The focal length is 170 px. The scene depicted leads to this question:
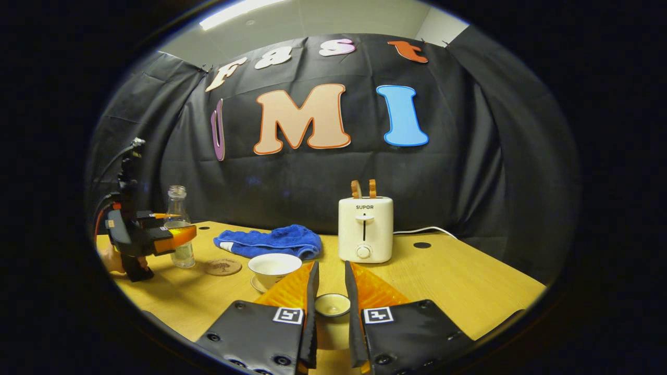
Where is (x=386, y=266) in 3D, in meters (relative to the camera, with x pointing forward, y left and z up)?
(0.331, -0.120, -0.193)

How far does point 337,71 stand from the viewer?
542mm

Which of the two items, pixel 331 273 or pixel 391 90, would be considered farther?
pixel 391 90

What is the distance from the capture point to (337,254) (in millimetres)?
428

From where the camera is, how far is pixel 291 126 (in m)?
0.573

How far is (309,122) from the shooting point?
56.6 cm

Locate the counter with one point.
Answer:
(469, 282)

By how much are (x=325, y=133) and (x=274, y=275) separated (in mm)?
530

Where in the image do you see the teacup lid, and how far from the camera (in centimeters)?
[332, 304], 8.8 centimeters

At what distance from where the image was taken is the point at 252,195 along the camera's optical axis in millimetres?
657

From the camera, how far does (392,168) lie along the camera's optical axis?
54.6 centimetres

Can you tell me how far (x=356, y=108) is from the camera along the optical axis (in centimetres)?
54.6

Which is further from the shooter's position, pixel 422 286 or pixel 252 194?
pixel 252 194

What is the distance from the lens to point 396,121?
52.4 cm

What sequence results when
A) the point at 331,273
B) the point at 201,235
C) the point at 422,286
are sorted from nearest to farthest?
the point at 422,286 → the point at 331,273 → the point at 201,235

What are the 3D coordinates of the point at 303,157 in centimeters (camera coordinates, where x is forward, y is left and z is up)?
(59.1, 11.3, 14.4)

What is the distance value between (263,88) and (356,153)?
0.578 metres

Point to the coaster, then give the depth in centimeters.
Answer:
(223, 266), 28.1 centimeters

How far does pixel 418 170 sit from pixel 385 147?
0.493ft

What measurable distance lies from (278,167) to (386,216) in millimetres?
460
